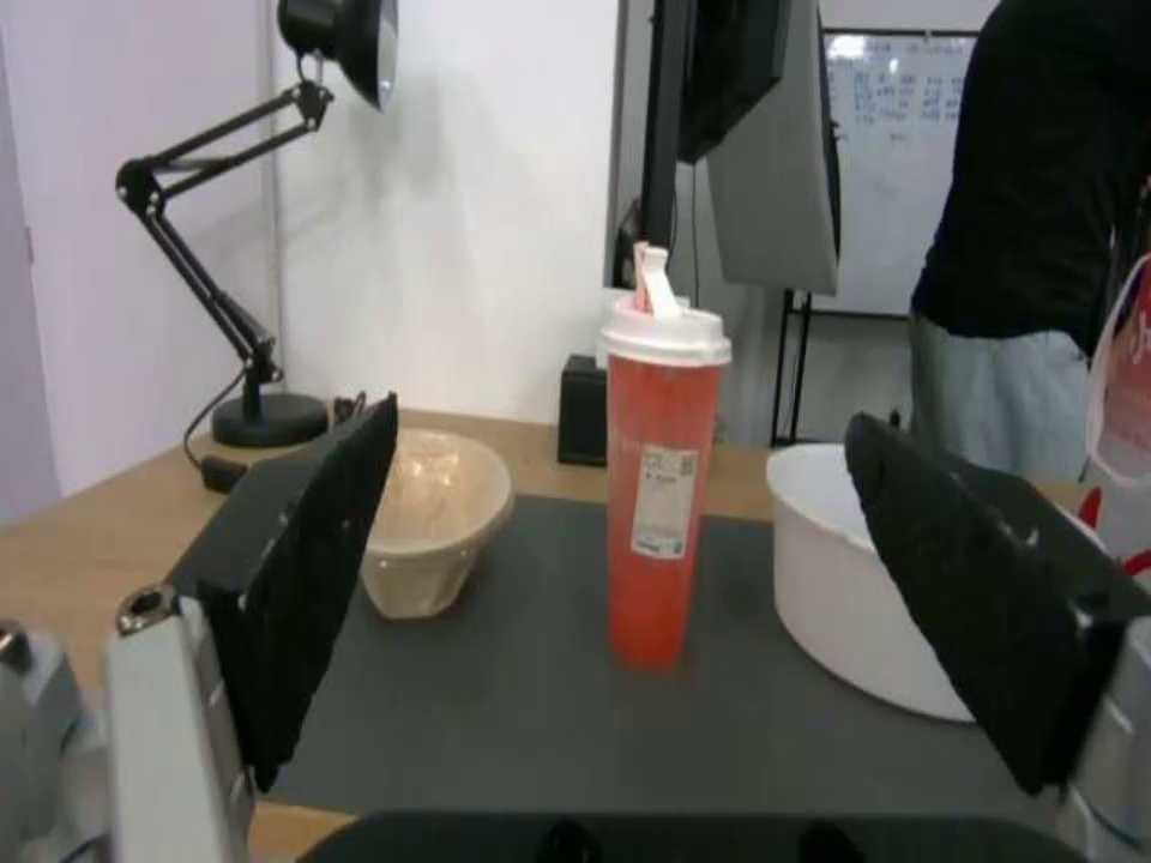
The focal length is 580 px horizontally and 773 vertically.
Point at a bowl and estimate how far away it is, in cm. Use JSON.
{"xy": [450, 495], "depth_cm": 55.0}
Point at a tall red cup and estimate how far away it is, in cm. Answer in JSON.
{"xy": [666, 361], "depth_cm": 35.8}
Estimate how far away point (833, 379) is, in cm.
291.9
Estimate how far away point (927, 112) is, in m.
2.559
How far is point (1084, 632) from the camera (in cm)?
7.2
